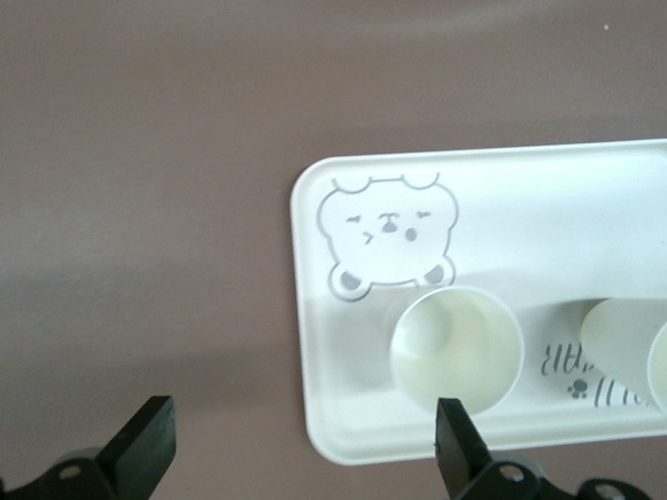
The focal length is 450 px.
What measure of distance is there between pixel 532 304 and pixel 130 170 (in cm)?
31.1

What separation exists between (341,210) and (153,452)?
21.9 centimetres

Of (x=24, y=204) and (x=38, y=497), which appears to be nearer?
(x=38, y=497)

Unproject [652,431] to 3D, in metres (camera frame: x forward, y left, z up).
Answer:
(0.338, -0.245, -0.140)

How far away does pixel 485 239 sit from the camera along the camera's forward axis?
1.083 feet

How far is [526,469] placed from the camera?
0.10m

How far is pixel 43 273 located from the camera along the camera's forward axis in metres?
0.32

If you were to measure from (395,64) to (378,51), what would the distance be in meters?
0.02

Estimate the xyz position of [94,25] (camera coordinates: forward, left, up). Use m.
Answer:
(0.314, 0.170, 0.159)

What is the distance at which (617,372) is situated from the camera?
293mm

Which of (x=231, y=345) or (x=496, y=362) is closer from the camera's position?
(x=496, y=362)

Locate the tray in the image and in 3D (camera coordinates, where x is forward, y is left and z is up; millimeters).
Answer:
[559, 202], at (332, -170, 36)

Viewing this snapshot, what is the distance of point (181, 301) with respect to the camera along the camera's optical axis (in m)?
0.32

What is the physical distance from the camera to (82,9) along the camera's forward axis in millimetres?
314

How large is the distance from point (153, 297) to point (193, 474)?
5.27 inches

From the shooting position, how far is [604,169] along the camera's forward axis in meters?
0.33

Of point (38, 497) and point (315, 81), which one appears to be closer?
point (38, 497)

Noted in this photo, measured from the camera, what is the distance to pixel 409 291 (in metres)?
0.33
